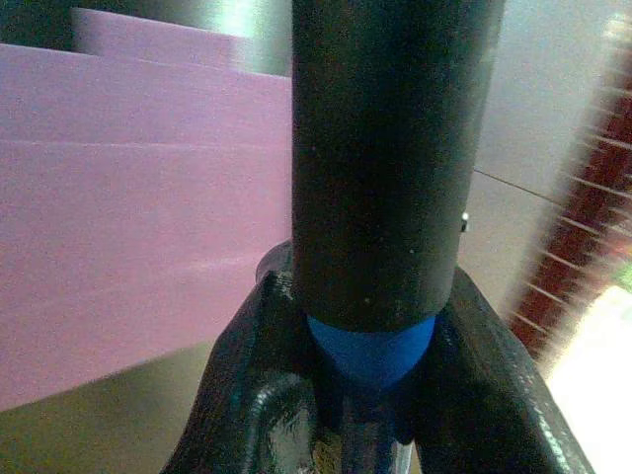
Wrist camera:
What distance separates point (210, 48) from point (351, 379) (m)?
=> Roughly 0.42 metres in a straight line.
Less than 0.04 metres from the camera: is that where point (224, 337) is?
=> No
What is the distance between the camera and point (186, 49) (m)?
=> Point (186, 49) sits about 0.40 metres away.
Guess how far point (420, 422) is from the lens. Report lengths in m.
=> I'd estimate 0.07 metres.
